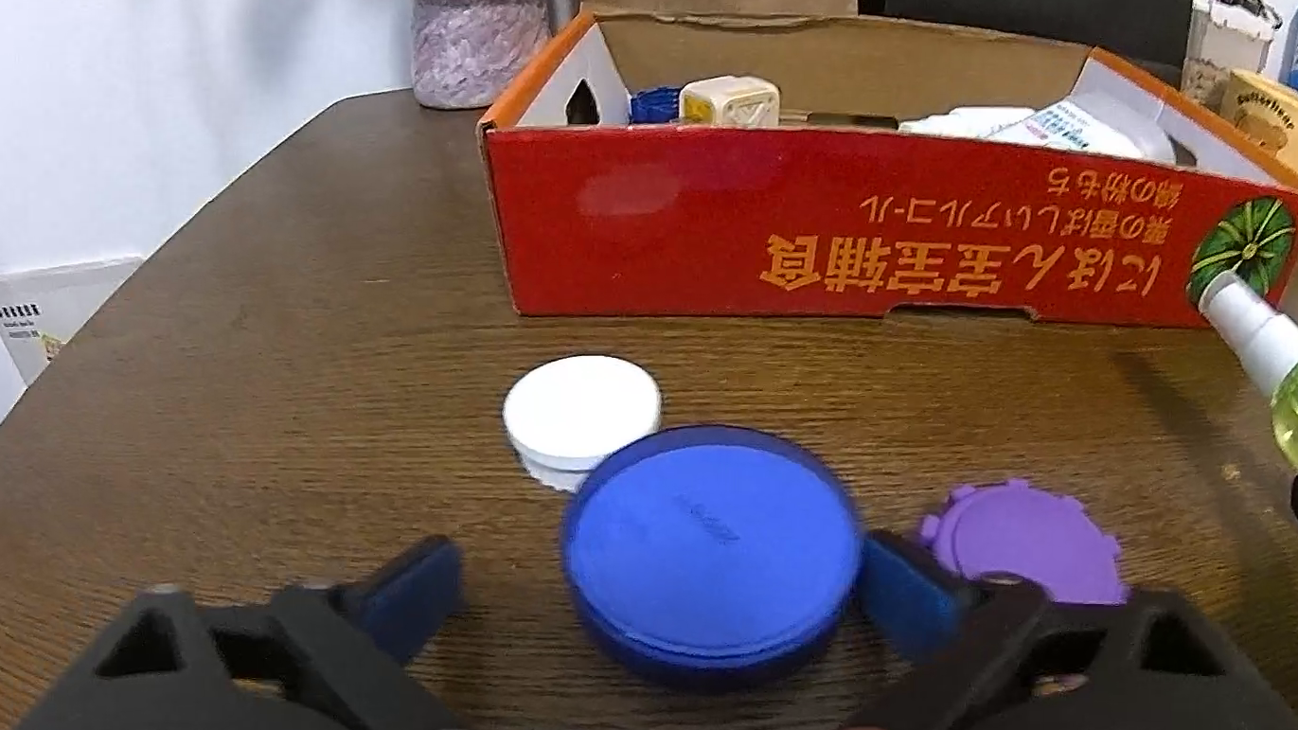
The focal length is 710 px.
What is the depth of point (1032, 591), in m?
0.093
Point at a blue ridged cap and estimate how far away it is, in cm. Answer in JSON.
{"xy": [709, 546], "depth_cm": 14.0}
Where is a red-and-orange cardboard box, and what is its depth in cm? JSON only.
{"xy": [614, 217], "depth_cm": 22.0}
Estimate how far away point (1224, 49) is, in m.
0.388
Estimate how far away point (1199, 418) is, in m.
0.193
